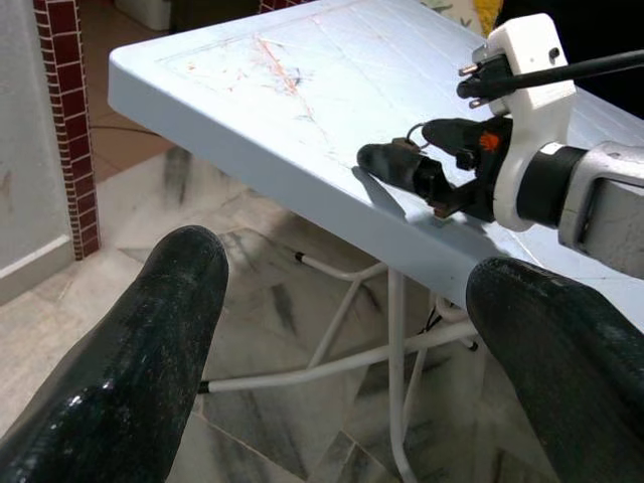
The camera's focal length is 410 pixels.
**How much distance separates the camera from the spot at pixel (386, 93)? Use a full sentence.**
As far as I can tell, the spot at pixel (386, 93) is 451 millimetres from the camera.

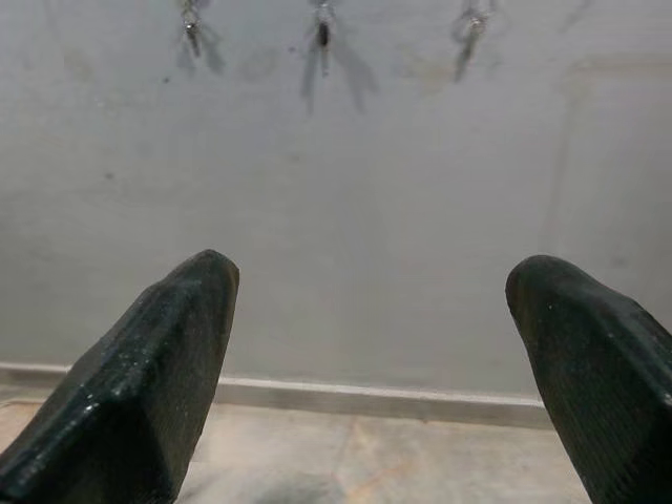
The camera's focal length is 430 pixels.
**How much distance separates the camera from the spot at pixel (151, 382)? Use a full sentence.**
As far as I can tell, the spot at pixel (151, 382) is 60 millimetres from the camera.

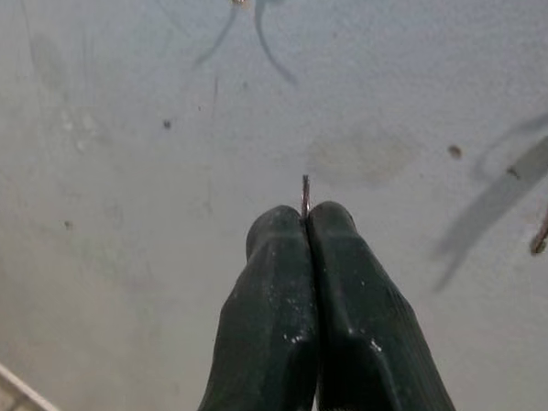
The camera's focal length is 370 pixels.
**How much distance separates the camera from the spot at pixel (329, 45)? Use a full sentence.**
As far as I can tell, the spot at pixel (329, 45) is 241 millimetres from the camera.

